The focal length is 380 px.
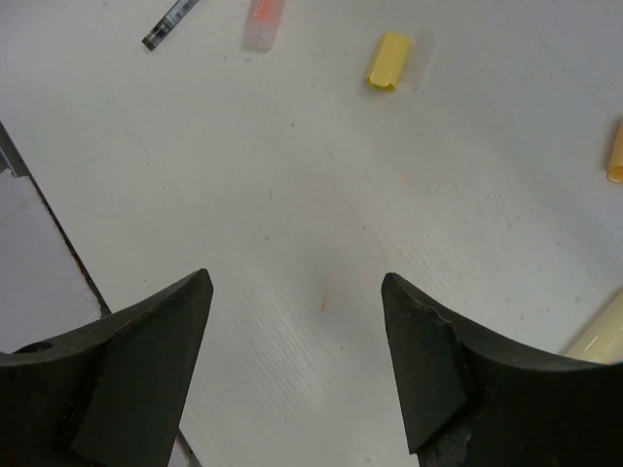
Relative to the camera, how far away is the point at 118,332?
0.085m

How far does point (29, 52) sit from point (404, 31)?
1.052ft

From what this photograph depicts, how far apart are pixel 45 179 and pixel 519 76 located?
38.1 centimetres

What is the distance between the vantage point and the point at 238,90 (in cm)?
30.0

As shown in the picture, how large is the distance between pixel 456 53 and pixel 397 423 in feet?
0.886

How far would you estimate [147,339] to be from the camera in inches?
3.69

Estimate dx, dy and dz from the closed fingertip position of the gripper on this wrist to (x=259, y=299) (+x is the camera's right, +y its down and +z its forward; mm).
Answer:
(-32, 28, 132)

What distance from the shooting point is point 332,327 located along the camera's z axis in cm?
27.2

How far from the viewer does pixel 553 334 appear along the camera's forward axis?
0.829ft

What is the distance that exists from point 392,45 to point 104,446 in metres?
0.284

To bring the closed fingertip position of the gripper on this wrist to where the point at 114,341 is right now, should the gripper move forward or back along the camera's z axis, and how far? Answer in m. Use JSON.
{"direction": "back", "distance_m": 0.069}

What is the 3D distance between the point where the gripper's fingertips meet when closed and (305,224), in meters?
0.136

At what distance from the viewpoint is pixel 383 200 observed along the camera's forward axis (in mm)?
277

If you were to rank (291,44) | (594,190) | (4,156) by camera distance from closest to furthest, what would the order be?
(594,190), (291,44), (4,156)

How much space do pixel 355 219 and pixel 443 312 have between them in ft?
0.585

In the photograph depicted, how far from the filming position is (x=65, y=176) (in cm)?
31.3

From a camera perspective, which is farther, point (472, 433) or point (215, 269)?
point (215, 269)

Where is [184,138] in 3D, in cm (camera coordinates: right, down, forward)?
(-10.1, -8.0, 30.2)

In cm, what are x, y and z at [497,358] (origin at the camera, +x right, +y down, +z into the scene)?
(3.4, 2.2, 6.9)

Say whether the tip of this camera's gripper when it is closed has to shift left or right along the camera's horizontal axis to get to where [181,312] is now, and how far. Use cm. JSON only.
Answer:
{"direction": "left", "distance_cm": 3.4}

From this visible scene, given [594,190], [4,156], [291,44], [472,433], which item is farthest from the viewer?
[4,156]

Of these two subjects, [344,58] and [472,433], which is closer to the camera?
[472,433]

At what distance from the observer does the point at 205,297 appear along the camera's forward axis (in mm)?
145

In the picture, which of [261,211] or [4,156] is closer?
[261,211]

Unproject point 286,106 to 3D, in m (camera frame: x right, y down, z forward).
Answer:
(-0.019, -0.102, 0.294)

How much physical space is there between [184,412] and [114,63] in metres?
0.288

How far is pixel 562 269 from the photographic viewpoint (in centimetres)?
25.6
